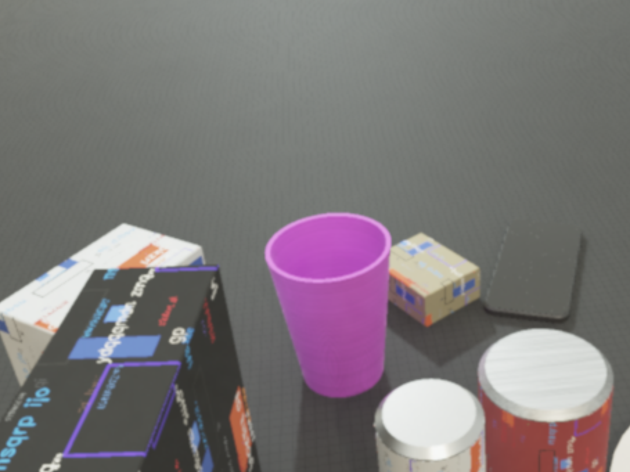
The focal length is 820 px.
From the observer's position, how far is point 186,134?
1.04 meters

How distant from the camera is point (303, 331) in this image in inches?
22.47

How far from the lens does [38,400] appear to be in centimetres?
33.6

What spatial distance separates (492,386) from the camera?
436mm

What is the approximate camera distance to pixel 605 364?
43.8 centimetres

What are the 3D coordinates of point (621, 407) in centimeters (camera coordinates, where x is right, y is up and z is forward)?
(21.4, -12.1, 55.6)

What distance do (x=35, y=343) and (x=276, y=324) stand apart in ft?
0.88

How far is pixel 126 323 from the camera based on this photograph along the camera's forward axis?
0.37m

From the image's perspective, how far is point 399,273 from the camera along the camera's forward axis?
67.4 centimetres

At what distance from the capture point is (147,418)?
319 mm

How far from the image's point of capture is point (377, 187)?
867mm

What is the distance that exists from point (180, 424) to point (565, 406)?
0.20m

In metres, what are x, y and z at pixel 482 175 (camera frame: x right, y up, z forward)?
(0.180, 0.066, 0.865)

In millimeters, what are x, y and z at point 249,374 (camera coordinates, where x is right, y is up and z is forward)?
(-49, -105, 638)
